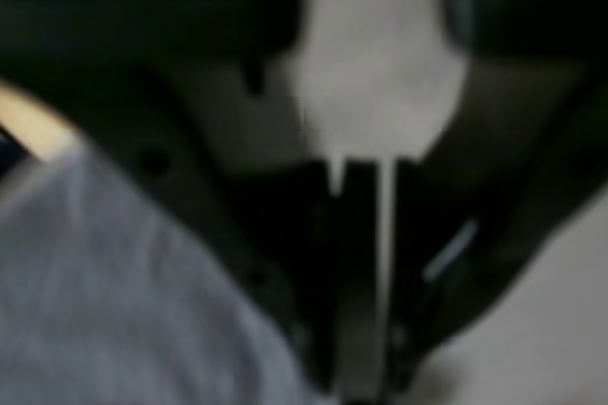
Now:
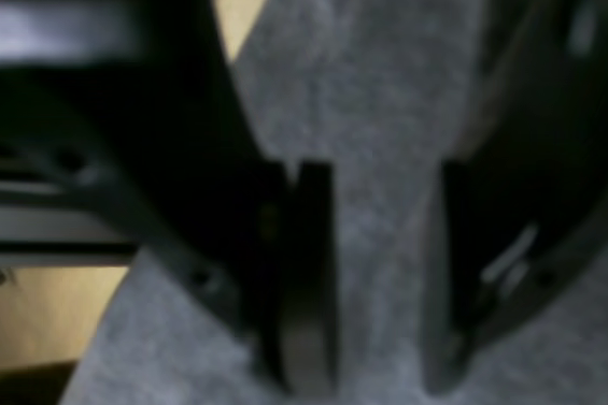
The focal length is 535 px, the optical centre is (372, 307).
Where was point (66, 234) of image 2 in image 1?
out of view
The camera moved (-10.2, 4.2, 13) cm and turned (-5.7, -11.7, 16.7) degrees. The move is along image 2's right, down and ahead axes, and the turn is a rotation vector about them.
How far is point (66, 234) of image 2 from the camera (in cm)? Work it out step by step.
In image 1: out of view, so can't triangulate
Estimated depth: about 29.3 cm
